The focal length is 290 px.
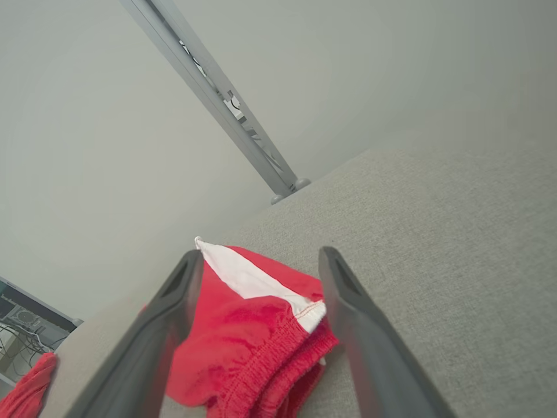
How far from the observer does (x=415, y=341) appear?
179 mm

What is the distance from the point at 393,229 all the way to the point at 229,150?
474 mm

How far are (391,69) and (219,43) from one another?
0.330m

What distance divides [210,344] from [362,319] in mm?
200

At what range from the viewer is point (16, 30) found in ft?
1.707

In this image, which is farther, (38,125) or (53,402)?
(38,125)

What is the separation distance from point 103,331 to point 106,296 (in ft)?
1.742

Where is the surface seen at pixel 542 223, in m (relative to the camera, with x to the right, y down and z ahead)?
(0.176, 0.010, 0.195)

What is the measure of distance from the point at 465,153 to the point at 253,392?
0.957 feet

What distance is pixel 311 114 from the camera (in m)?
0.624

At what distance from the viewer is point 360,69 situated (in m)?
0.576

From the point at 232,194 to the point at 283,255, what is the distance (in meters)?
0.420

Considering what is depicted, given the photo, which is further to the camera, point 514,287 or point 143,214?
point 143,214

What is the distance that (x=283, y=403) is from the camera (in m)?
0.185

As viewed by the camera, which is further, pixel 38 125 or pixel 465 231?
pixel 38 125

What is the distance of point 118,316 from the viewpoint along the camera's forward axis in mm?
489

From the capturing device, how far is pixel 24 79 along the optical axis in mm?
568

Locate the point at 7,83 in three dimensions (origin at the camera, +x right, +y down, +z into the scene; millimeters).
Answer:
(-576, -271, 568)

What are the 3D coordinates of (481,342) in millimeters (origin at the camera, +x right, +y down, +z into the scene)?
(115, 75, 160)

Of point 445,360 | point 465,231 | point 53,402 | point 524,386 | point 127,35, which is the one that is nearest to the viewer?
point 524,386

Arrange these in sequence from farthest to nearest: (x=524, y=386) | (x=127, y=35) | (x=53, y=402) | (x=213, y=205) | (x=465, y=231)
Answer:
(x=213, y=205) → (x=127, y=35) → (x=53, y=402) → (x=465, y=231) → (x=524, y=386)

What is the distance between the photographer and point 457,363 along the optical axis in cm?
15.8

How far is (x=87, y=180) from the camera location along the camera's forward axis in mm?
694
